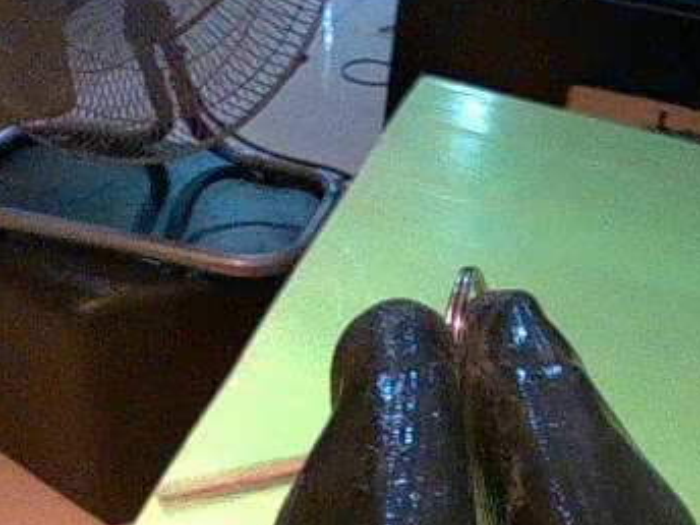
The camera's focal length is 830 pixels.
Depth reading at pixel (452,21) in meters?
0.88m

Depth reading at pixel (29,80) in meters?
0.79m

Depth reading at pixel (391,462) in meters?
0.06m

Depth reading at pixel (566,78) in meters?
0.88m

